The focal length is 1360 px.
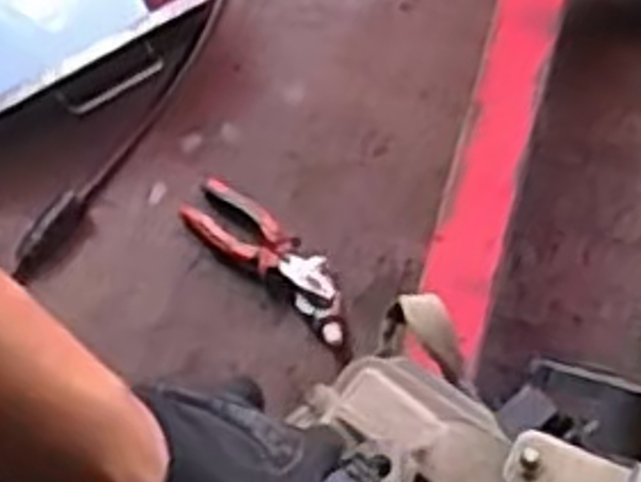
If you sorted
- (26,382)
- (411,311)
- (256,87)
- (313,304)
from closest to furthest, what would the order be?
(26,382) → (411,311) → (313,304) → (256,87)

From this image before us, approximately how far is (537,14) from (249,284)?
422 millimetres

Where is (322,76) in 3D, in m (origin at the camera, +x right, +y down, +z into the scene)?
(0.003, -0.190, 1.586)

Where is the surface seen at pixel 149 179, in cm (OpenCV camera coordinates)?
(-18.8, -6.8, 152.2)

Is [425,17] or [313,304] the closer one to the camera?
[313,304]

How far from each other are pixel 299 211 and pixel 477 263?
26.9cm

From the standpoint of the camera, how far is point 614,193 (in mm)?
1520

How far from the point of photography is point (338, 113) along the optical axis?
156.2 centimetres

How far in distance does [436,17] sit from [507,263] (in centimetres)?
34.4

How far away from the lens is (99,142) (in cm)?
155.4

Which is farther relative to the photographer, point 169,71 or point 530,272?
point 169,71

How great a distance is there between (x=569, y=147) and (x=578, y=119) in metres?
0.04

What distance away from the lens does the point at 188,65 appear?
5.223 ft

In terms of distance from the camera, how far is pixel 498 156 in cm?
137.8

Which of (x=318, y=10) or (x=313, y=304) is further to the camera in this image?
(x=318, y=10)

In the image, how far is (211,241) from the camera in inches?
57.74

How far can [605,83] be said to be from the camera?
5.162ft

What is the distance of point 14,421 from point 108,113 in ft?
3.80

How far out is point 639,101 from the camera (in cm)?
156.0

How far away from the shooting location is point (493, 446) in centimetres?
66.9

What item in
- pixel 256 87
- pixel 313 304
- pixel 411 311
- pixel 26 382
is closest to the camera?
pixel 26 382

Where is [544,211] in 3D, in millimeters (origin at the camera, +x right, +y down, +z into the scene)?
(255, -34, 1539)

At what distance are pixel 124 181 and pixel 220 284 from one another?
17.2 cm
